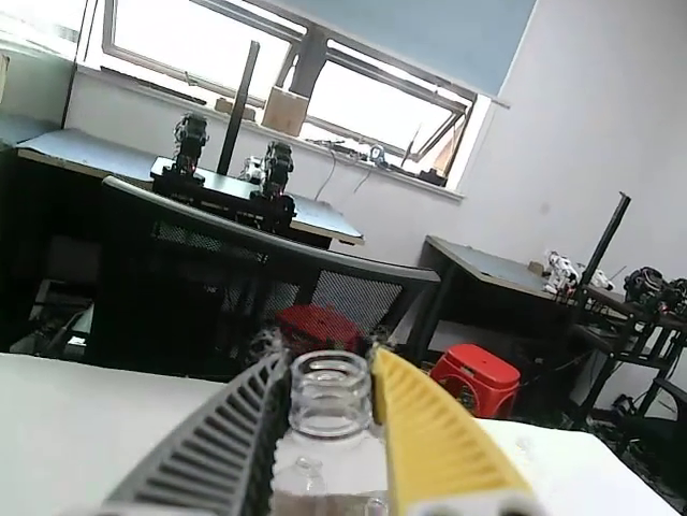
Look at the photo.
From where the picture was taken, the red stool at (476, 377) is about 1.8 metres away.
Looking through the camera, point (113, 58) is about 2.0 metres away.
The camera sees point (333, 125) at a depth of 2.3 metres.
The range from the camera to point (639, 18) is 2.4 metres.
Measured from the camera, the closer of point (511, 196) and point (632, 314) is point (632, 314).
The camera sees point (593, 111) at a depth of 2.5 metres.
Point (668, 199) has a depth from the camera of 2.7 metres.
